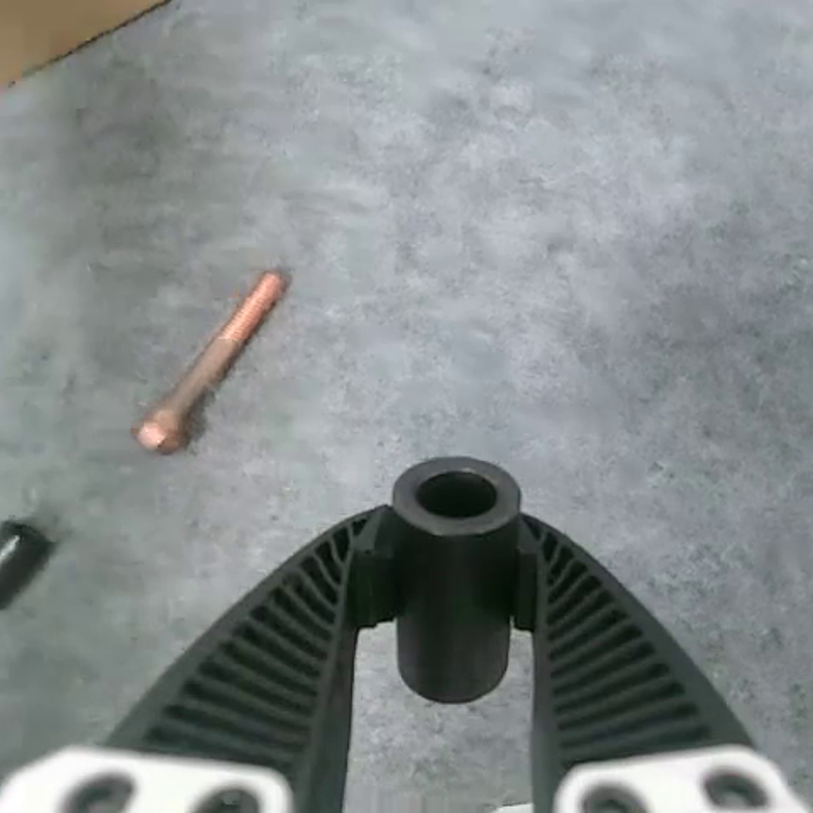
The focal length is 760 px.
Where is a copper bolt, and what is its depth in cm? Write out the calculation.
Location: (161, 432)
Edges: (149, 449), (287, 280)
Apparent size = sqrt((287 - 149)**2 + (449 - 280)**2) = 218 px
Real size ~ 7.5 cm
Distance from the camera = focal length * real size / apparent size = 760 * 7.5 / 218 = 26.1 cm
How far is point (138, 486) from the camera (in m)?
0.271
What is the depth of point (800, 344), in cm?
25.4
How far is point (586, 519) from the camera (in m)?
0.253
